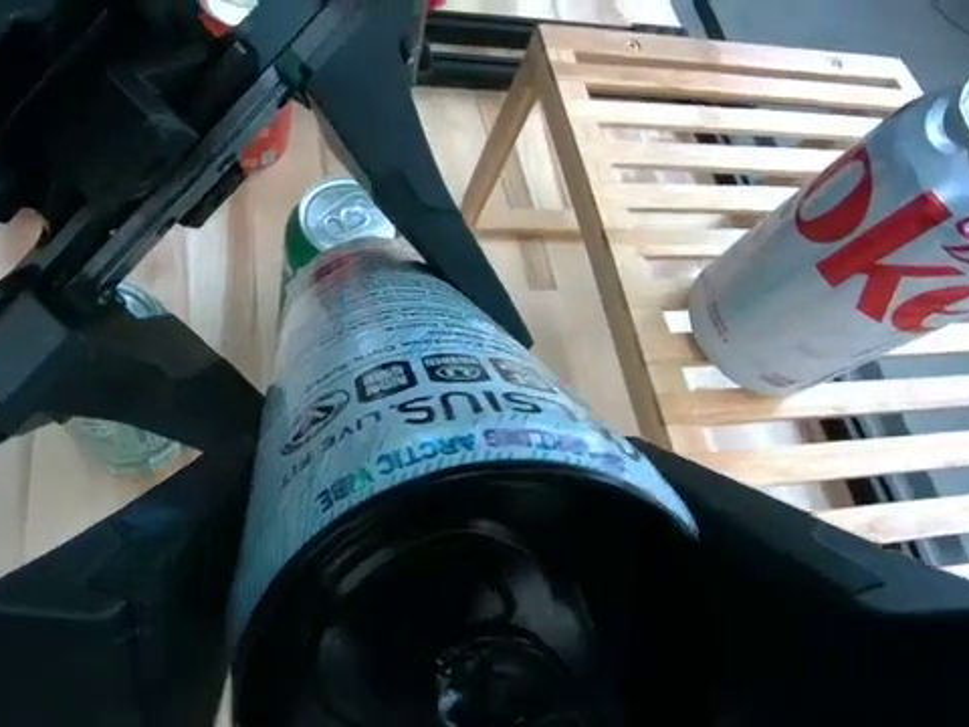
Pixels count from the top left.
Side of the silver-topped can seen at (x=136, y=453) with respect to the end effector: left or right?
=> Left, judging by the image.
How much approach distance remains between the fingertips and the silver-topped can seen at (x=136, y=453)?
=> 19.4 centimetres.
